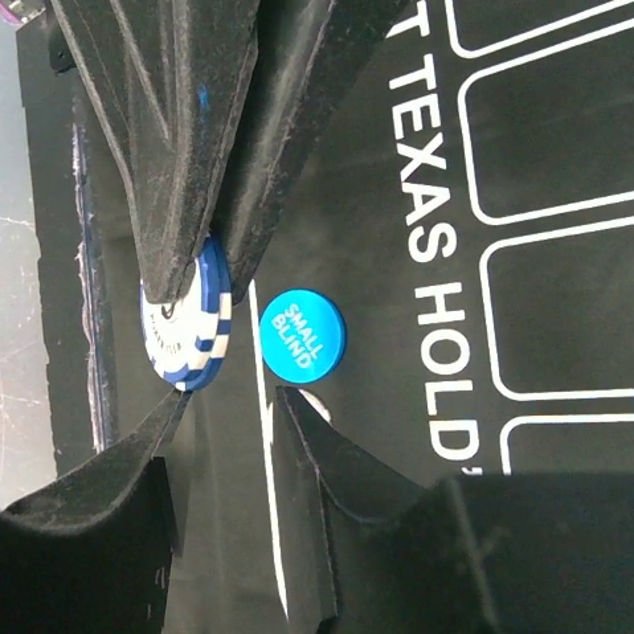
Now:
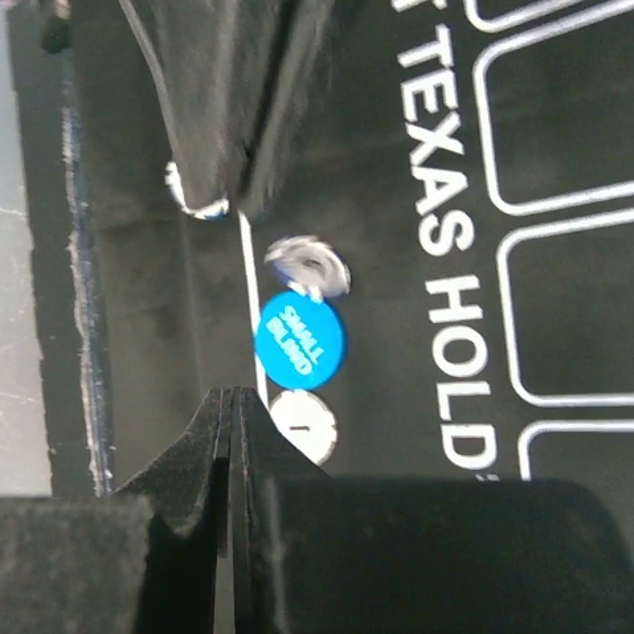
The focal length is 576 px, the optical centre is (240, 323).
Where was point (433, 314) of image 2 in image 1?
[421, 317]
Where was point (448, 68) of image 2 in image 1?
[433, 91]
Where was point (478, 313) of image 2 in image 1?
[462, 316]
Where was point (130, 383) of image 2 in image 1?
[134, 385]
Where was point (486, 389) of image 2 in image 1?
[469, 387]
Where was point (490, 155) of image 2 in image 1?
[472, 171]
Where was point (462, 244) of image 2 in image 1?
[447, 252]
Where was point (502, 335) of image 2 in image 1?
[484, 336]
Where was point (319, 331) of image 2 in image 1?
[320, 328]
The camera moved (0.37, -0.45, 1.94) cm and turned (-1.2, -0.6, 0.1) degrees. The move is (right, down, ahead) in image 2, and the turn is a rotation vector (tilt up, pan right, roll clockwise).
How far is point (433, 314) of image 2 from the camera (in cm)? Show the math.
In image 1: (421, 317)
Lens distortion: small
With the camera's turn undone = (421, 317) rotated by (1.2, 0.6, -0.1) degrees = (428, 305)
Disparity in y = 305 − 314 = -9 px, too small to triangulate
Depth by eye ≈ 25.6 cm
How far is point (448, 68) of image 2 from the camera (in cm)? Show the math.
In image 1: (433, 91)
Lens distortion: small
With the camera's turn undone = (433, 91) rotated by (1.2, 0.6, -0.1) degrees = (441, 76)
Disparity in y = 76 − 68 = 8 px, too small to triangulate
Depth by eye ≈ 24.9 cm
